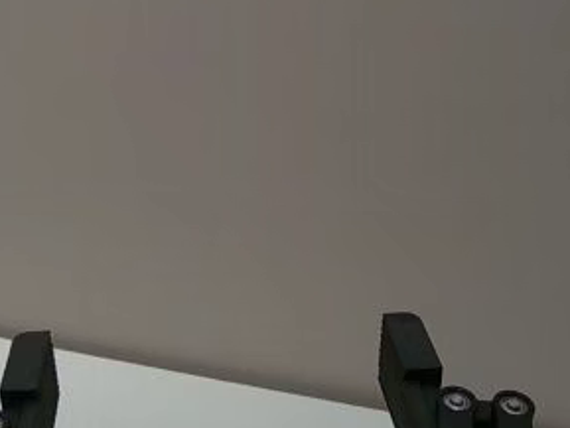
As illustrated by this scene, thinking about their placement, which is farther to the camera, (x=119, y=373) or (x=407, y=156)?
(x=119, y=373)

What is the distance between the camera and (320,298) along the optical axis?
454mm

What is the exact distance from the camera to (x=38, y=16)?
39.7cm

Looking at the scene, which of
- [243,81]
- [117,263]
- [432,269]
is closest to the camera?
[243,81]

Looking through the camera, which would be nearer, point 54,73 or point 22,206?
point 54,73

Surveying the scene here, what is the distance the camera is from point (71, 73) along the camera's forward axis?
1.348 feet

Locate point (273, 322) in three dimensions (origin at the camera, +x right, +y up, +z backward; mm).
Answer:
(-8, -64, -469)

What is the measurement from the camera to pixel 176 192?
43.6 cm

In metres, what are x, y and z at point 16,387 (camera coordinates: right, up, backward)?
(-0.051, -0.033, -0.147)

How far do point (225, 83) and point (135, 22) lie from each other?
5.7cm

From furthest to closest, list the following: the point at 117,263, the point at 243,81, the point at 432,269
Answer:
1. the point at 117,263
2. the point at 432,269
3. the point at 243,81

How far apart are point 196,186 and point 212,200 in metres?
0.01

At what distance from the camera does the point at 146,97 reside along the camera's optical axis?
1.346 feet

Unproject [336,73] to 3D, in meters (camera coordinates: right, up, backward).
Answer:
(0.025, 0.070, -0.386)

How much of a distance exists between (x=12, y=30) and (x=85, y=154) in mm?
81

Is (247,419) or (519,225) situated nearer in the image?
(519,225)

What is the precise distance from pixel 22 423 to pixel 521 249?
12.62 inches

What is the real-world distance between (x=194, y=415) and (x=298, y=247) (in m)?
0.12

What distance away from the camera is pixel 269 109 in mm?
401

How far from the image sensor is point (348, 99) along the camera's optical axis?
391 millimetres

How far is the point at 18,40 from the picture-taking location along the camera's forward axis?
406mm

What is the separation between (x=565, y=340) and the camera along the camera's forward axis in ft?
1.44

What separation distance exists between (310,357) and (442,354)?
7.6 centimetres
